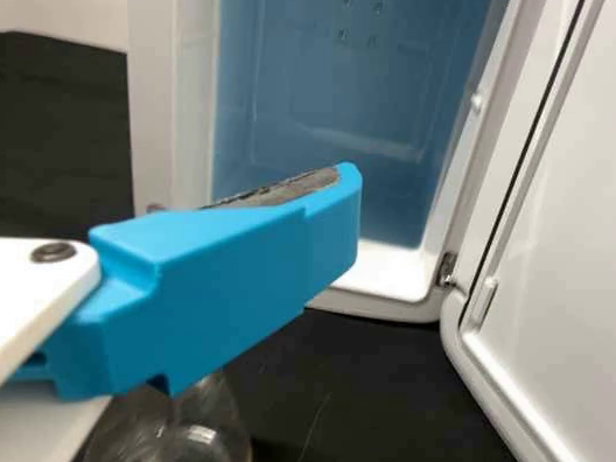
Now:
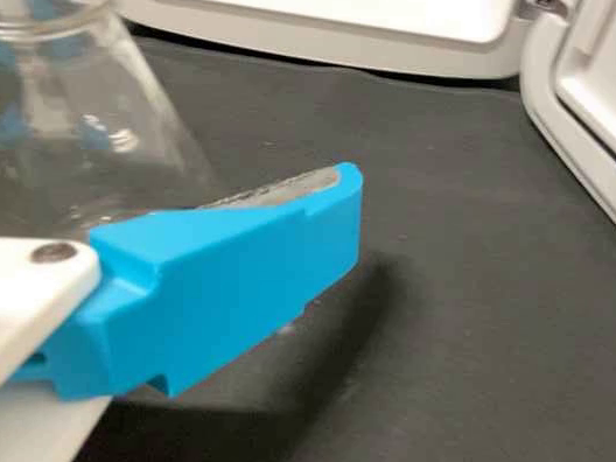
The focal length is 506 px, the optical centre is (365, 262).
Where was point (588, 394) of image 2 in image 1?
out of view
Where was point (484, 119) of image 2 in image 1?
[415, 353]
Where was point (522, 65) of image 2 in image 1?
[440, 319]
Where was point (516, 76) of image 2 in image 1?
[437, 322]
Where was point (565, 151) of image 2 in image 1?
[469, 382]
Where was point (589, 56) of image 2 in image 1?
[479, 323]
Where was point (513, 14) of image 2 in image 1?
[433, 286]
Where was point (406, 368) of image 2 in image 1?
out of view
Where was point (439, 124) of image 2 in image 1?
[383, 356]
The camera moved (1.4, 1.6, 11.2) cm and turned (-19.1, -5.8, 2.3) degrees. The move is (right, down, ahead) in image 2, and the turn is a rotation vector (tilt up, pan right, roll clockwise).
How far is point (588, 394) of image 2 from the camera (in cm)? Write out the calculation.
Same point in image 1: out of view, so can't triangulate
Estimated depth ≈ 18.4 cm
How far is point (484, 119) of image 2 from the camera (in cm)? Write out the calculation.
Same point in image 1: (415, 353)
Lens distortion: small
With the camera's turn undone = (415, 353) rotated by (19.1, 5.8, -2.3) degrees = (468, 180)
Disparity in y = 180 - 119 = 61 px
Pixels from centre = 180 - 262 = -82 px
Depth = (focal length × move down - pixels from centre × move ahead) / disparity = (506 × 1.6 - (-82) × 11.2) / 61 = (809.6 - (-918.4)) / 61 = 1728 / 61 = 28.3 cm
